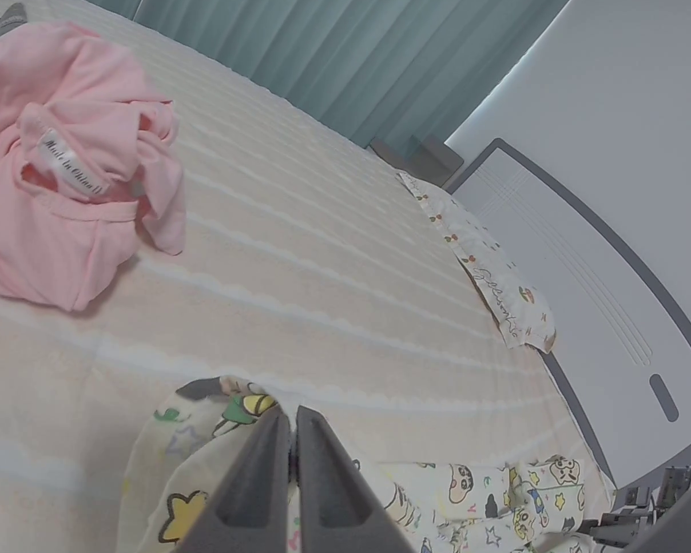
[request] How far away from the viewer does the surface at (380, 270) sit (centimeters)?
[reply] ~46.1 centimeters
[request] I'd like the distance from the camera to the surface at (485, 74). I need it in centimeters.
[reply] ~135.8 centimeters
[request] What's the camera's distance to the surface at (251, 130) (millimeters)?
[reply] ~528 millimeters
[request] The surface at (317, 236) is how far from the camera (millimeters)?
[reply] ~401 millimeters
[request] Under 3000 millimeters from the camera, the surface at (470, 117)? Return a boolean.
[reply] True
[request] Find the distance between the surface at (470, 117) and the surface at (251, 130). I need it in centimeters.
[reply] ~146.6 centimeters
